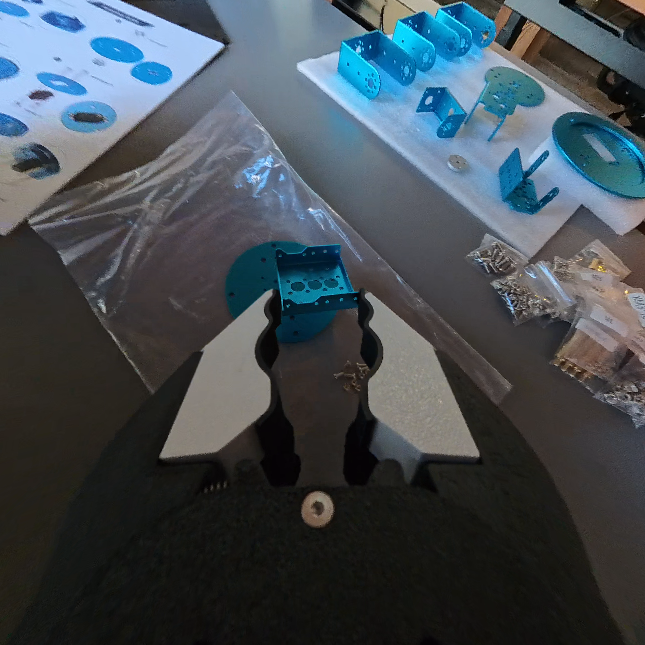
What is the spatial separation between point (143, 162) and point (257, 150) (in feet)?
0.304

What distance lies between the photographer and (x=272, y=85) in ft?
0.922

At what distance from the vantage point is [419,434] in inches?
2.63

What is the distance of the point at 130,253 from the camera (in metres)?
0.185

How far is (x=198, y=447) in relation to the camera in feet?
0.210

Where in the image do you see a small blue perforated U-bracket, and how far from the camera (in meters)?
(311, 282), 0.160 meters

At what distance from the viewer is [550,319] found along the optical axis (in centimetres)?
21.3

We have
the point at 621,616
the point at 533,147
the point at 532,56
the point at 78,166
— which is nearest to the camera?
the point at 621,616

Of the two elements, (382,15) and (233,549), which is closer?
(233,549)

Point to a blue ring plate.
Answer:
(602, 152)

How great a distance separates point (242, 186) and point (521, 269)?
0.770ft

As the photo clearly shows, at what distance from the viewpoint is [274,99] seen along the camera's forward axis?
0.894 feet

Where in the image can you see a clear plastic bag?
(167, 215)

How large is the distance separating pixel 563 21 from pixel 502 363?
1158 mm

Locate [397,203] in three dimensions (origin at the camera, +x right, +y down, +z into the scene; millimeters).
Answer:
(66, -106, 241)

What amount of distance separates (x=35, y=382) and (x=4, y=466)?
0.040 m

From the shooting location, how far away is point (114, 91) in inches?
9.57

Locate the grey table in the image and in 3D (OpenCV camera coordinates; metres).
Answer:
[402,208], at (0.070, -0.100, 0.239)

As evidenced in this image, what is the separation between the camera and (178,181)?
0.210 meters

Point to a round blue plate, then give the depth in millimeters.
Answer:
(252, 278), 190 millimeters

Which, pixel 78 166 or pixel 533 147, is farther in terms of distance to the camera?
pixel 533 147

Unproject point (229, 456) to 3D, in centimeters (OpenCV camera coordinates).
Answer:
(-2.2, 3.1, 6.3)
